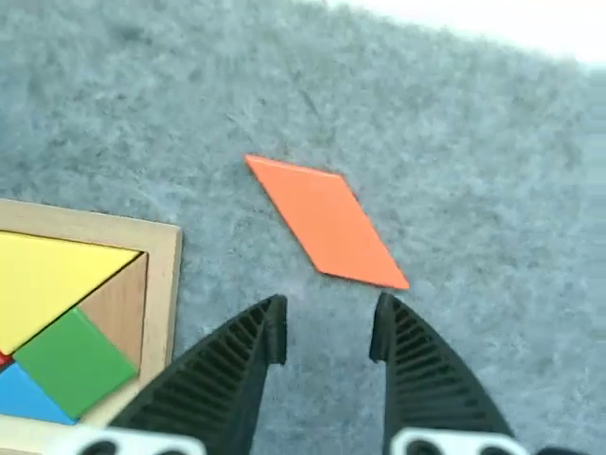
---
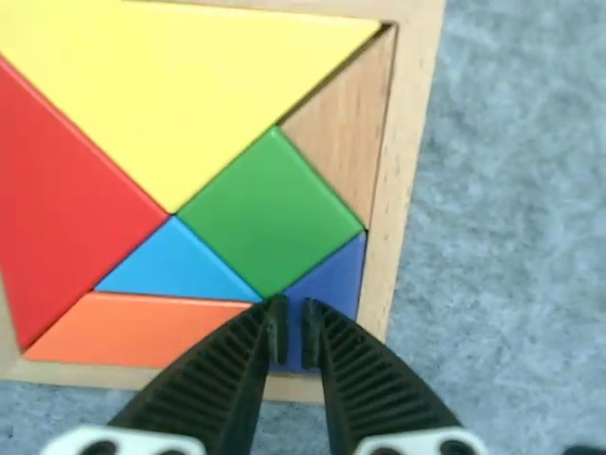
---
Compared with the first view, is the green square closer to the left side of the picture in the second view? no
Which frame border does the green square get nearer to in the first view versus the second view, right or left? left
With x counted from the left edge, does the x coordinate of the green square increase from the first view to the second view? yes
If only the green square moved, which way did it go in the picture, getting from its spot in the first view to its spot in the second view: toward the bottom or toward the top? toward the top
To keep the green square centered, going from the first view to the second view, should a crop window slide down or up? up
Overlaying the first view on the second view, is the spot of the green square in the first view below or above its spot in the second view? below
